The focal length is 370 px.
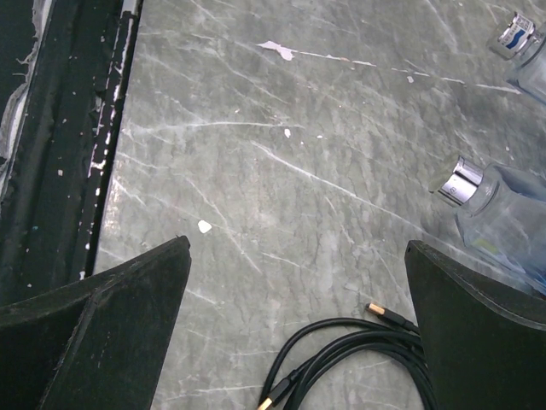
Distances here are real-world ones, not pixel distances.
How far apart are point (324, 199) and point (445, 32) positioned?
0.784ft

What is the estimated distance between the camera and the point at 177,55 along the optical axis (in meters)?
0.325

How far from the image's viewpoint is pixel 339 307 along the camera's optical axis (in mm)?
291

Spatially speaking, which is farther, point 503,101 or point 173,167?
point 503,101

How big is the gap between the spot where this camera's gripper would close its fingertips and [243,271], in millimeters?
146

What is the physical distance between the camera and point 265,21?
347 mm

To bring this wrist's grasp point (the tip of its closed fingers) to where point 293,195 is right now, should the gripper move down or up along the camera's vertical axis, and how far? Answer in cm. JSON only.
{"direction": "up", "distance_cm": 2.6}

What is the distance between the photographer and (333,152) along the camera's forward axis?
0.324m

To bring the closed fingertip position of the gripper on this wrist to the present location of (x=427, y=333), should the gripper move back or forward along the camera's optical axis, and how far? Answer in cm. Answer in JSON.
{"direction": "back", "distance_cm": 3.3}

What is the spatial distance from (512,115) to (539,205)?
0.619 ft

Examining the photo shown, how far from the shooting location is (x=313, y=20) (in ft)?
1.167

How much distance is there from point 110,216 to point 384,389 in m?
0.246

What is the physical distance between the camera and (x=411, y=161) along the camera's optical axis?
0.333m

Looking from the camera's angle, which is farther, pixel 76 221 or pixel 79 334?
pixel 76 221

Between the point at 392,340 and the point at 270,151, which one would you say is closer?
the point at 392,340

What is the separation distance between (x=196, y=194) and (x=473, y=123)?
0.909ft

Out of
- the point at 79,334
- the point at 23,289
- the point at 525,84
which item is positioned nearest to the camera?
the point at 79,334

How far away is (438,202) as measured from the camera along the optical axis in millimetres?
326

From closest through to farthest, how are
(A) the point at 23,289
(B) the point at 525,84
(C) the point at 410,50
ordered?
(A) the point at 23,289, (B) the point at 525,84, (C) the point at 410,50

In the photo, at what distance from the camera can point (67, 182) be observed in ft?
0.939

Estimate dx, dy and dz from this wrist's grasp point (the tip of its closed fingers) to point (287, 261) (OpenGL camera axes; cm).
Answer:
(0.2, -2.7, -14.5)

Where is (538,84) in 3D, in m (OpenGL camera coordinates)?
(0.219, 0.100, -0.283)

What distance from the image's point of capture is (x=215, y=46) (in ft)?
1.092

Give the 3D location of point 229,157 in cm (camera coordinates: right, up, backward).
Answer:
(-3.5, 3.9, -30.9)

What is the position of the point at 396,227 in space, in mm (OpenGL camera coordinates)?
(108, -20, -315)

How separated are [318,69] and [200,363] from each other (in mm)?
267

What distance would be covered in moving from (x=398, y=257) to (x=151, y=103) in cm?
24.2
